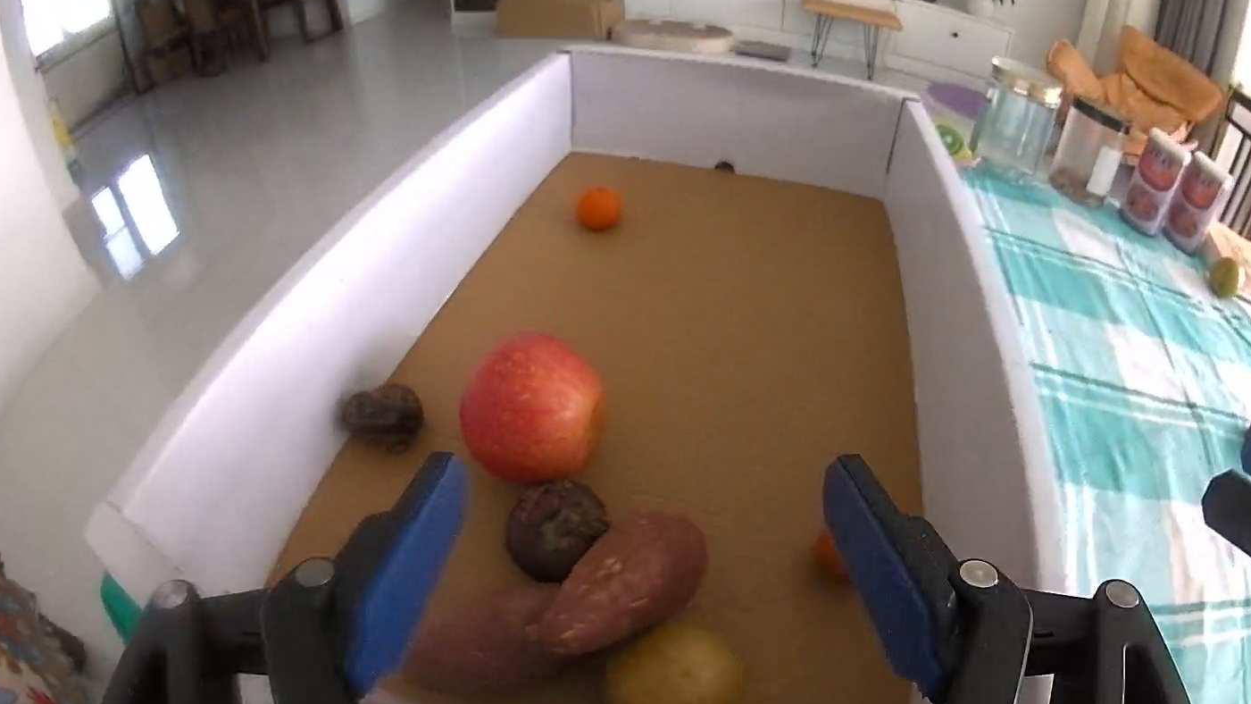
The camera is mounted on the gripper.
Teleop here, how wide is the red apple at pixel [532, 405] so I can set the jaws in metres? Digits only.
0.059

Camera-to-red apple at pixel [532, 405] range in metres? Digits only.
0.214

